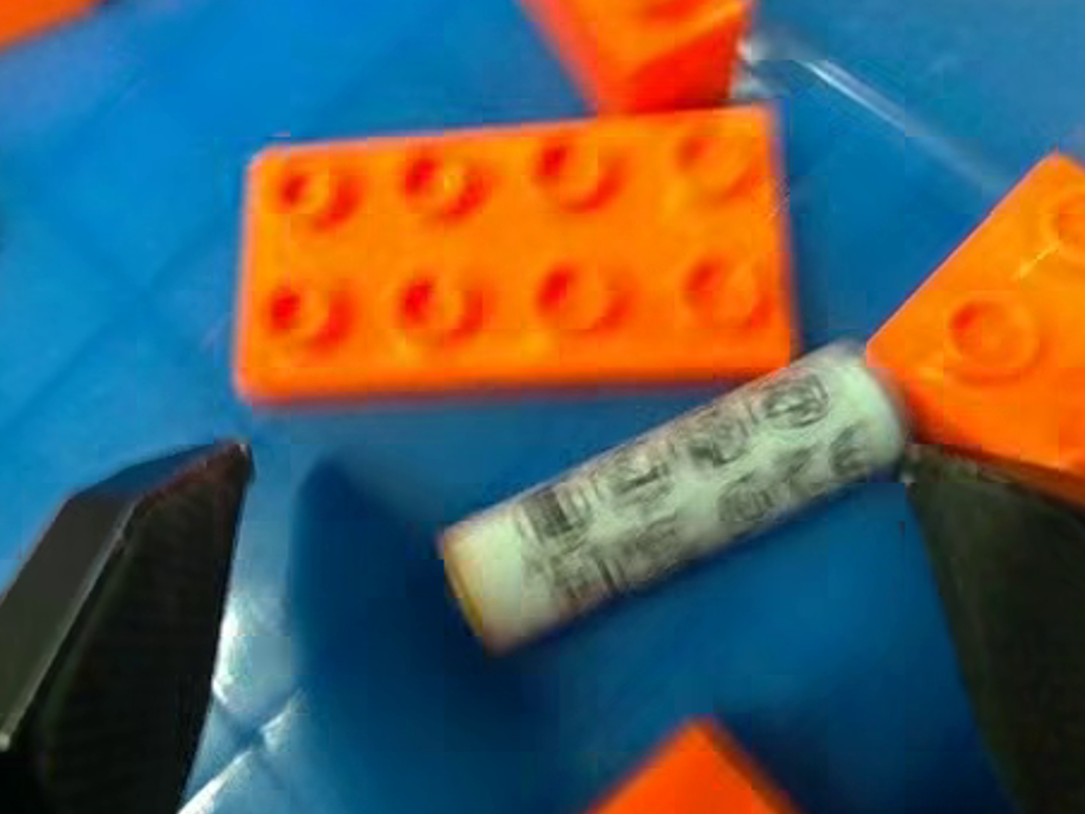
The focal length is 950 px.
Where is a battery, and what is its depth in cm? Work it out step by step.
Pixel: (814, 428)
Edge pixels: (459, 599), (892, 391)
Size in pixels = sqrt((892 - 459)^2 + (599 - 391)^2) = 480 px
Actual size ≈ 4.9 cm
Distance from the camera = focal length * actual size / size in pixels = 950 * 4.9 / 480 = 9.7 cm
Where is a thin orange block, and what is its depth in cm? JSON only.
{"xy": [1050, 356], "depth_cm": 9.4}
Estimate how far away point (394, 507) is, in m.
0.11
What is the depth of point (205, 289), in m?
0.12
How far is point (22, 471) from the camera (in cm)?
11.9
